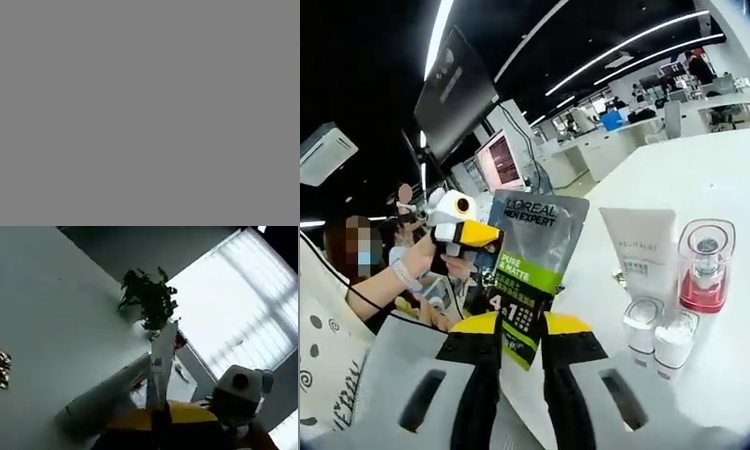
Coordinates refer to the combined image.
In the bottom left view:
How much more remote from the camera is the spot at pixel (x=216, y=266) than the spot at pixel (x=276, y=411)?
0.46 m

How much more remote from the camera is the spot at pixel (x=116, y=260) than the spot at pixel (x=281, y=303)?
0.48 m

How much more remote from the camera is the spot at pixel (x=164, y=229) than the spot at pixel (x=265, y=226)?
0.66 m

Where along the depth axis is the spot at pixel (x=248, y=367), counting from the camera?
2.38 m

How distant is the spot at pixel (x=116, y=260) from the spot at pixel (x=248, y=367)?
2.29 m

